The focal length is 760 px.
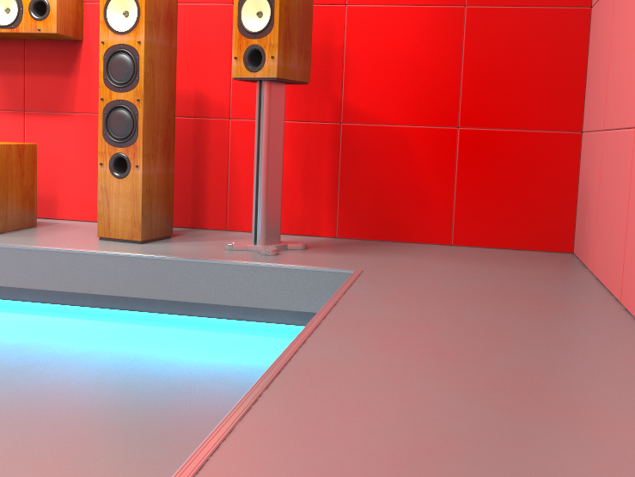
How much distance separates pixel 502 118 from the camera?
3.14m

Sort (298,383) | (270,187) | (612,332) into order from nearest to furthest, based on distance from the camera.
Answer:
(298,383), (612,332), (270,187)

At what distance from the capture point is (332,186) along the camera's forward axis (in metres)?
3.31

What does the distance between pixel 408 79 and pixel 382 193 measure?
1.63 feet

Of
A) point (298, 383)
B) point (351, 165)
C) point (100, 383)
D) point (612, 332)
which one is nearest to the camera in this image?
point (298, 383)

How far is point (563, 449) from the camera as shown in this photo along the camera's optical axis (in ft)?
3.70

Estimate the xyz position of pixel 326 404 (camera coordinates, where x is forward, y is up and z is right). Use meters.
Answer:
(1.27, -0.27, 0.01)

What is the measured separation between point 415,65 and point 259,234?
100cm

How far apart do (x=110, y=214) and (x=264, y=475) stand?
2140mm

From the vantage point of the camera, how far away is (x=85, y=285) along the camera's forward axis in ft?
8.96

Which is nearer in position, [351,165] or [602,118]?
[602,118]

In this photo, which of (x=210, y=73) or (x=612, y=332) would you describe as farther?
(x=210, y=73)

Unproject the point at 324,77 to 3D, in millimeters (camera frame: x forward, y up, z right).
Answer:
(3263, 693, 30)

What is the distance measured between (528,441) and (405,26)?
7.70ft

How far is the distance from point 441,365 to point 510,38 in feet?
6.51

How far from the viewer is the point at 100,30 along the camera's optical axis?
2896 millimetres

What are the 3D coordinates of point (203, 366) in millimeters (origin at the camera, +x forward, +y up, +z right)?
(2272, -378, -338)

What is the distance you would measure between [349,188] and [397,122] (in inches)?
13.8

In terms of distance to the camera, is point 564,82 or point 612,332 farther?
point 564,82

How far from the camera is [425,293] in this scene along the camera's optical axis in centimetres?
222

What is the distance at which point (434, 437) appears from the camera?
115 cm

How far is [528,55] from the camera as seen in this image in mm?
3088

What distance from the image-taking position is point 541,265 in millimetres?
2823
